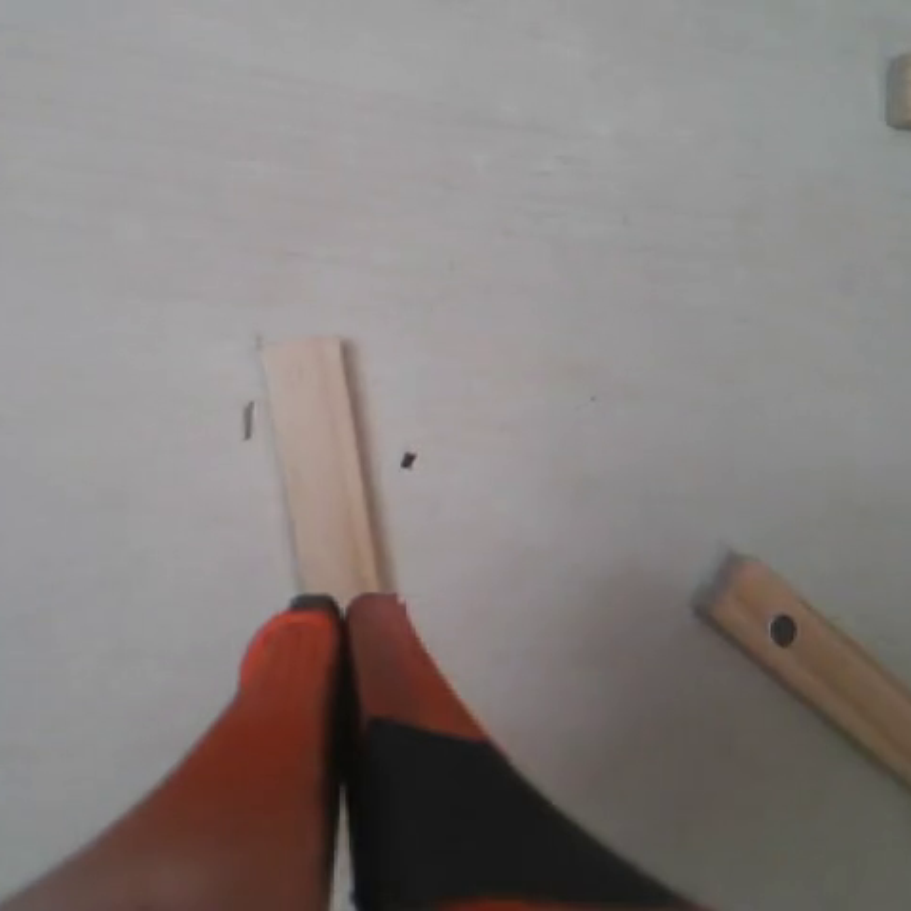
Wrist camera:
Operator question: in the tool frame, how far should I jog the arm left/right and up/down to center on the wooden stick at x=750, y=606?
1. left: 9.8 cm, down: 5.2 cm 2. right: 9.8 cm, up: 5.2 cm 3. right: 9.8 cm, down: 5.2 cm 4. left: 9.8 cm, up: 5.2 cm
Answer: 3
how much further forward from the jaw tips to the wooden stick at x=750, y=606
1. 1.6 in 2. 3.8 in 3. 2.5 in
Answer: 2
